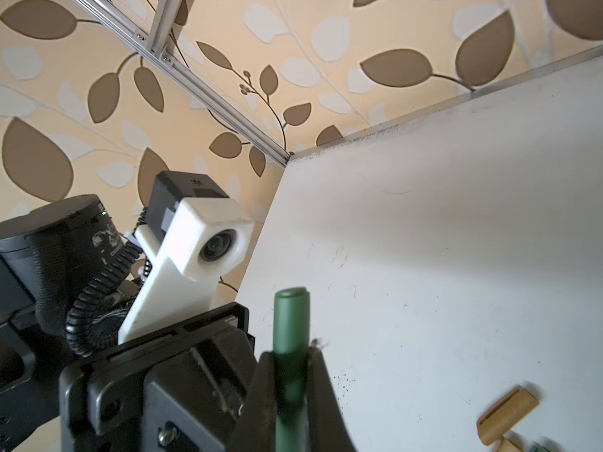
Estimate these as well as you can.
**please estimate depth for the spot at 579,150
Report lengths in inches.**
Approx. 11.2 inches.

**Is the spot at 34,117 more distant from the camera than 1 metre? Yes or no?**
No.

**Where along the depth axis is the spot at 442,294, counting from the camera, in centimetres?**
Approx. 32.2 centimetres.

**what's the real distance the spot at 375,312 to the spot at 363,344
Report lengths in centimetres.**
Approx. 4.4 centimetres.

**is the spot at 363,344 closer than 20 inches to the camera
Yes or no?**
Yes.

